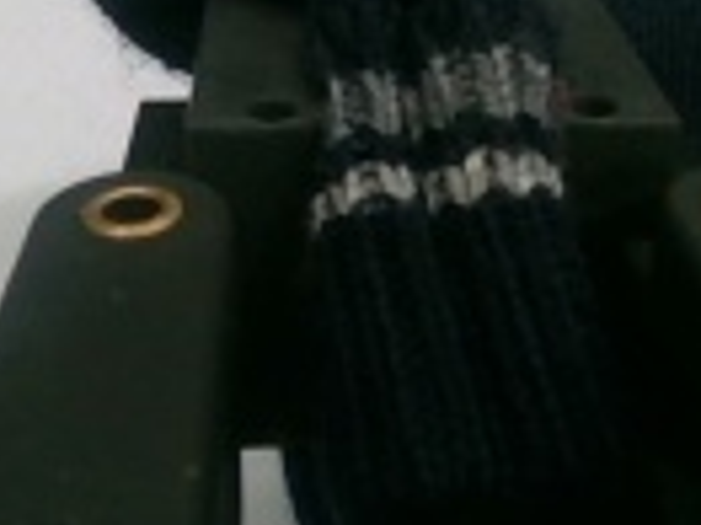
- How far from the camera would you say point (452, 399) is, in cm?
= 7.7
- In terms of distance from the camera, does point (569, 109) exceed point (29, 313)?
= yes
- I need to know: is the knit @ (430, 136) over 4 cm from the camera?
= yes
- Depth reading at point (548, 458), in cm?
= 7.5
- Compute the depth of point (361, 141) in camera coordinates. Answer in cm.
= 8.6
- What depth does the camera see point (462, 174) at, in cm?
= 8.3
